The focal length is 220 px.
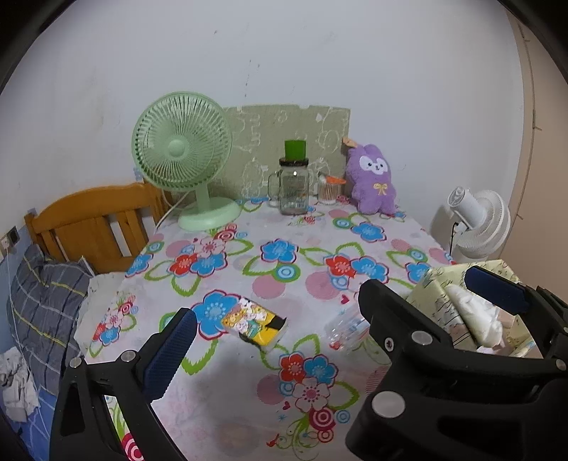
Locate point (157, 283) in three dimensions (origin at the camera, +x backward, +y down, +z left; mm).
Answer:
(-343, 65, 233)

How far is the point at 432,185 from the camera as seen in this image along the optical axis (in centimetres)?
68.8

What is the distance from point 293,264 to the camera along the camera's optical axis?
39.0 centimetres

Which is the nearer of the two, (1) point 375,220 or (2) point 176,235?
(2) point 176,235

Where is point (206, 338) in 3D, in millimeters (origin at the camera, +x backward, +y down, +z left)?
(-261, 122, 107)

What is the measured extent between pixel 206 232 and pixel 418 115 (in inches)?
29.90

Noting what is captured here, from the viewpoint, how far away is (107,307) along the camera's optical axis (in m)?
0.38

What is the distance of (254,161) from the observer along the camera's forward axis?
1.972 ft

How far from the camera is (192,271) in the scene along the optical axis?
14.76 inches

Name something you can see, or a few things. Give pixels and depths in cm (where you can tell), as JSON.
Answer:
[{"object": "small orange-lidded holder", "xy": [328, 190], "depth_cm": 58.8}, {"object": "cartoon-print tissue pack", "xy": [256, 323], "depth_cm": 25.6}, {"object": "purple plush animal", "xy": [373, 177], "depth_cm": 53.7}, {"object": "wooden headboard", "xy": [92, 220]}, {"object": "glass jar", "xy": [293, 188]}, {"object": "pale yellow fabric basket", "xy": [440, 280]}]

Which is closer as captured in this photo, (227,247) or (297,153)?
(227,247)

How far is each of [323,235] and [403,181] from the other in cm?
44.5

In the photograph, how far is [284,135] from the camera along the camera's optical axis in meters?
0.57

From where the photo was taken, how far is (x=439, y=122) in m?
0.55

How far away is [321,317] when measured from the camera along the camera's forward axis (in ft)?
0.96

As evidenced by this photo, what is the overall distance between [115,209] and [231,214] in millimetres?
449

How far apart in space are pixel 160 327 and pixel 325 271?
0.28 metres
